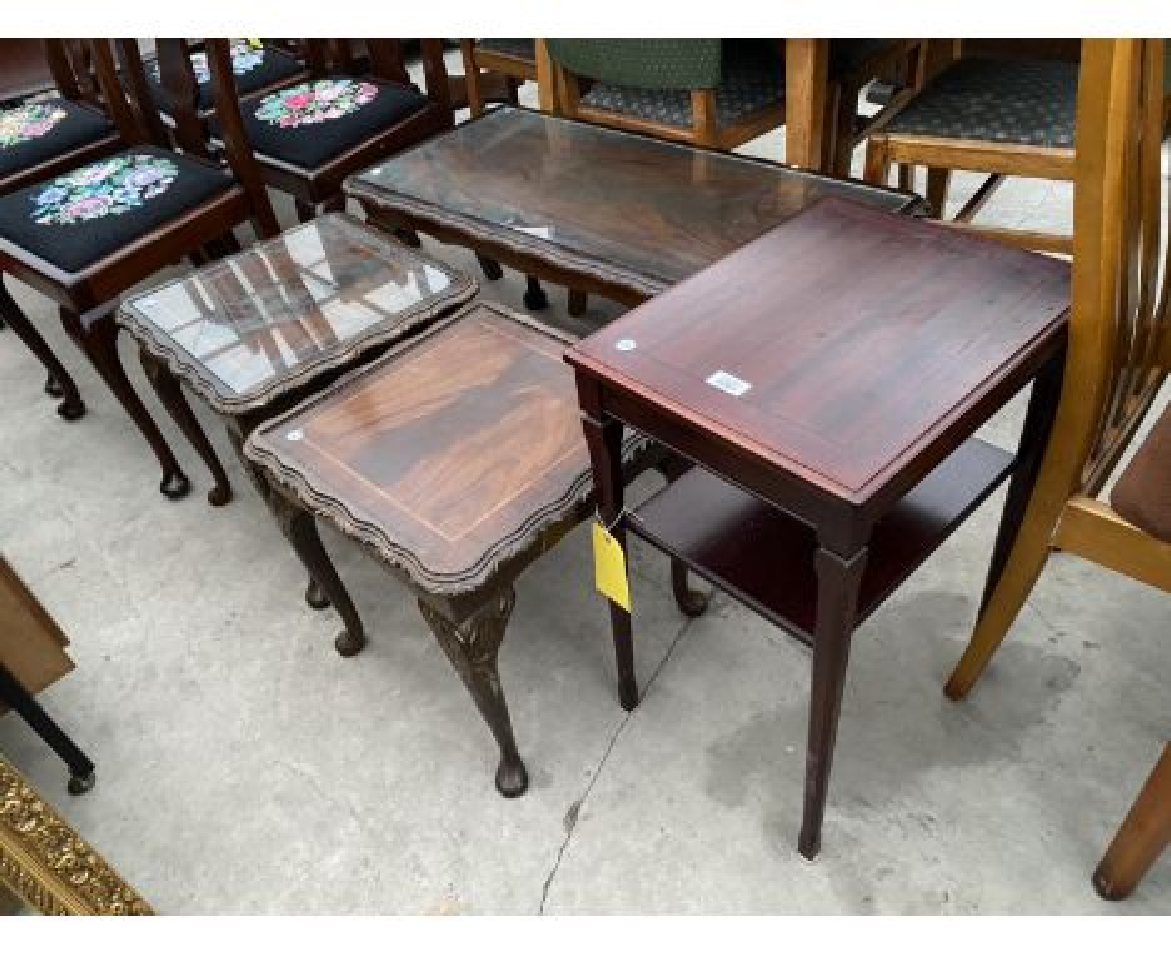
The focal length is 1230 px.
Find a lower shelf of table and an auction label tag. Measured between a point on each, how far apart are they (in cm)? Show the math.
Lower shelf of table: at (789, 544), depth ≈ 133.7 cm
Auction label tag: at (609, 569), depth ≈ 136.6 cm
Offset in the image plane ≈ 19.7 cm
Depth offset = 136.6 − 133.7 = 2.9 cm
Total distance = √(offset in the image plane² + depth offset²) = √(19.7² + 2.9²) = 19.9 cm
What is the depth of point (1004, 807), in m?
1.478
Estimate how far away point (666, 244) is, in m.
1.675
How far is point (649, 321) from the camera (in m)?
1.235
